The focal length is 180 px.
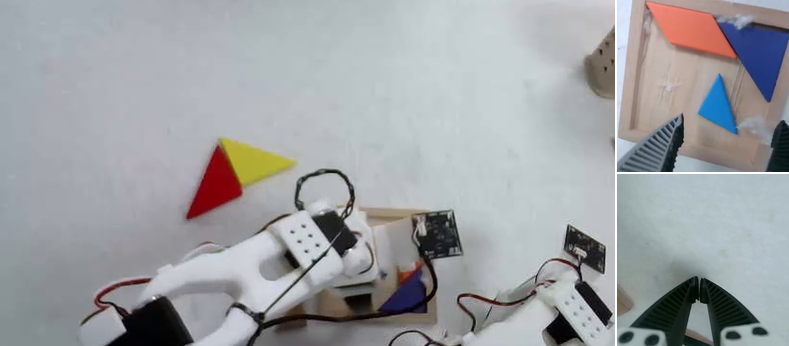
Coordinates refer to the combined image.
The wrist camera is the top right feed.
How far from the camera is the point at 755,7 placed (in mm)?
120

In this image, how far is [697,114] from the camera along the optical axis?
143 mm

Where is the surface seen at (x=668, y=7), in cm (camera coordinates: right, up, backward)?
(-2.4, 5.5, -12.6)

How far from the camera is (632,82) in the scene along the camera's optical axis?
0.14 meters

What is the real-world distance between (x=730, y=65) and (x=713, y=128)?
0.05 m

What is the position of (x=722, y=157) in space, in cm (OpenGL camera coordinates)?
(1.6, -5.7, -14.4)

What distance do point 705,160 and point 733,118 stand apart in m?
0.04

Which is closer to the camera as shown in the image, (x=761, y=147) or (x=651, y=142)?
(x=651, y=142)

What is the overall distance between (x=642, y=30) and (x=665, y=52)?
0.02 meters

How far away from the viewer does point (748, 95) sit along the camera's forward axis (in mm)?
136

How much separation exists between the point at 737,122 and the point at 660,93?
0.07 metres

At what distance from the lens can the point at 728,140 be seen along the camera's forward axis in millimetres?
143

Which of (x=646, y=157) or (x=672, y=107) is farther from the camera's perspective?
(x=672, y=107)

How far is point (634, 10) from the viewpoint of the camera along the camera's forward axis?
130 millimetres

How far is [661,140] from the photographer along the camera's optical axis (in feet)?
0.31

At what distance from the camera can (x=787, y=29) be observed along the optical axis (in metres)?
0.12

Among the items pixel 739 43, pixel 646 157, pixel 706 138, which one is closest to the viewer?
pixel 646 157

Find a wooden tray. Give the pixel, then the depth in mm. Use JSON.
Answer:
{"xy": [666, 73], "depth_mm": 141}
